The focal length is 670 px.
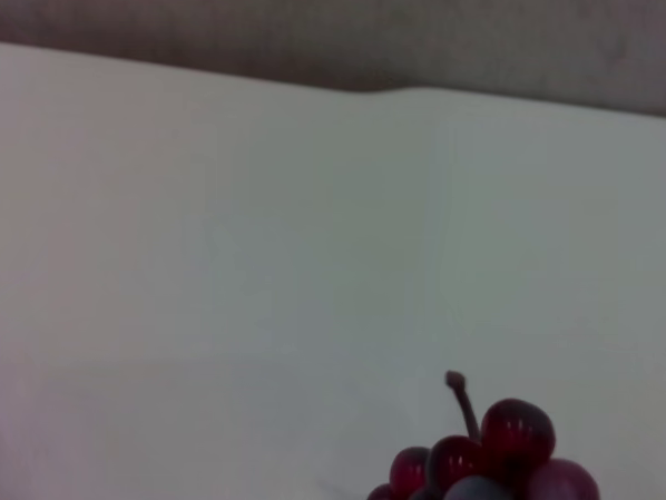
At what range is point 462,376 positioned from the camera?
290 mm

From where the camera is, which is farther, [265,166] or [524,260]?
[265,166]

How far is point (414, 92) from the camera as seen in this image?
50.1cm

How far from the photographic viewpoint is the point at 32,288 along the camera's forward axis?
0.326m

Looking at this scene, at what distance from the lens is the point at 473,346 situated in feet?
1.011

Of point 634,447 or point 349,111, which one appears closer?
point 634,447

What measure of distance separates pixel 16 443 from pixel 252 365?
9.4 cm

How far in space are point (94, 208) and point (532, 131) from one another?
0.290 m

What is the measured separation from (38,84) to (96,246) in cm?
19.5

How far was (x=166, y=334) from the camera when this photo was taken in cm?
30.6

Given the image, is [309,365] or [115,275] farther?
[115,275]

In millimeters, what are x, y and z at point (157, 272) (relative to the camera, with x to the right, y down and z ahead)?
(-88, 11, 340)

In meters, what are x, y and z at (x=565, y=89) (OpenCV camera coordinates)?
(0.170, -0.118, 0.497)

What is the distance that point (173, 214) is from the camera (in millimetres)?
378

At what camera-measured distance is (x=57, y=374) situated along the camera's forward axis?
0.935ft

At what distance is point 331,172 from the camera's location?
1.374 feet

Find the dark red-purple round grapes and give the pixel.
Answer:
(499, 459)

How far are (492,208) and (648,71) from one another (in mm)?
177
